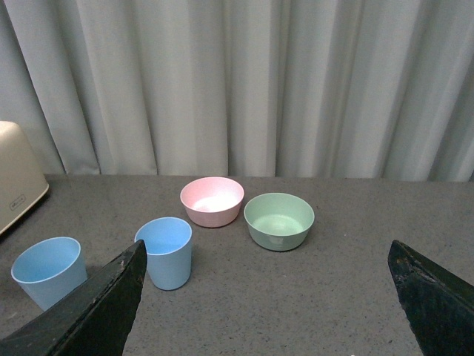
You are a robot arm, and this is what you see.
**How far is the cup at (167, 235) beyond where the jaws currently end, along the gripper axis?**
~26.8 cm.

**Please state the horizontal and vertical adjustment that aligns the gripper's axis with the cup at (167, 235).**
Left by 11.5 cm, then down by 22.4 cm.

